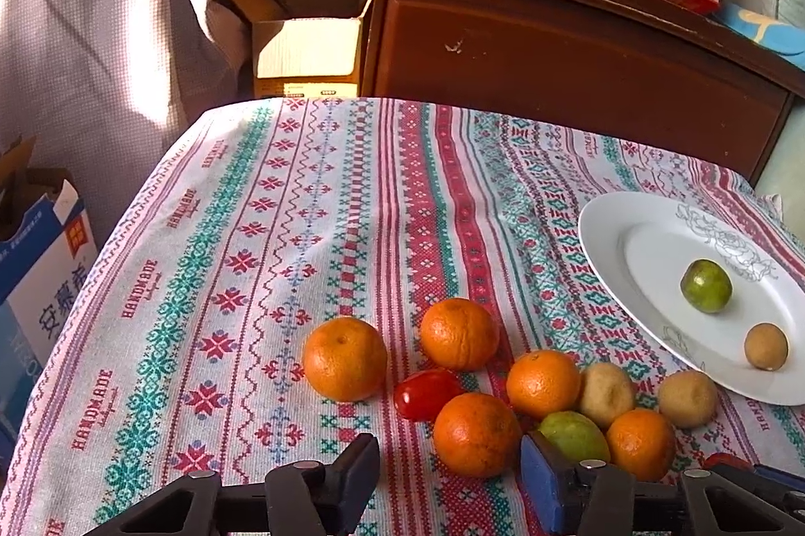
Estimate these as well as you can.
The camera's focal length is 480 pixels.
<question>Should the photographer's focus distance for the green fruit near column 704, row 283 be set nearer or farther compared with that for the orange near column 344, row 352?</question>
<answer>Farther</answer>
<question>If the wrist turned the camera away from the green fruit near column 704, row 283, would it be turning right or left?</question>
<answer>Left</answer>
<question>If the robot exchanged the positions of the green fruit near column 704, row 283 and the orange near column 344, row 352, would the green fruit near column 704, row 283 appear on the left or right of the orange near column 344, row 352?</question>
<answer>Left</answer>
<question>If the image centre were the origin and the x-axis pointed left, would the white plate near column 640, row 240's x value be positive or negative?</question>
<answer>Negative</answer>
